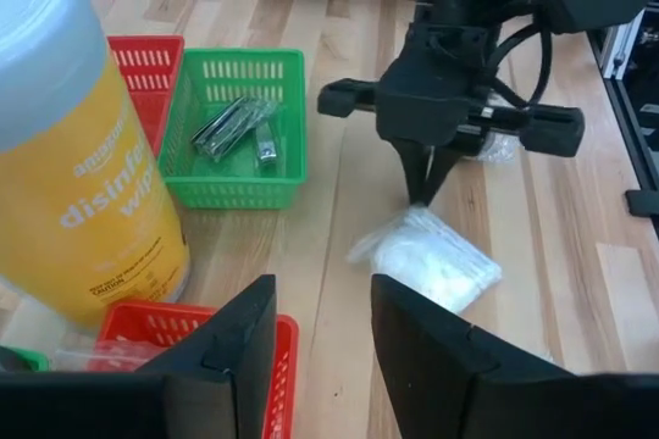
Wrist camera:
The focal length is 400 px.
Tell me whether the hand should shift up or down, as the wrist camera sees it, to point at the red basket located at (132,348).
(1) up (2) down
(2) down
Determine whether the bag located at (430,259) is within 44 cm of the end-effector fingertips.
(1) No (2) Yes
(2) Yes
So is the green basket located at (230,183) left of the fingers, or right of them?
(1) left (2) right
(1) left
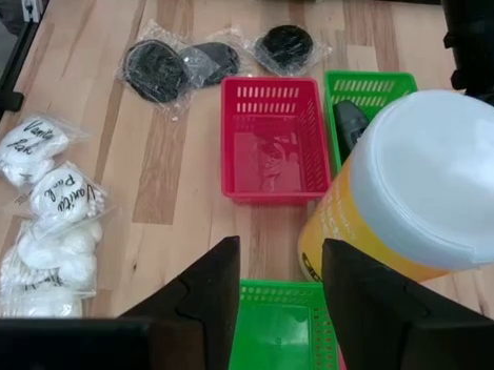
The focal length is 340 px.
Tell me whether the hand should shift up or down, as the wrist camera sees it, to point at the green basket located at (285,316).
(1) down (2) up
(1) down
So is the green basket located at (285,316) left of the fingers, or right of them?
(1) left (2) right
(2) right
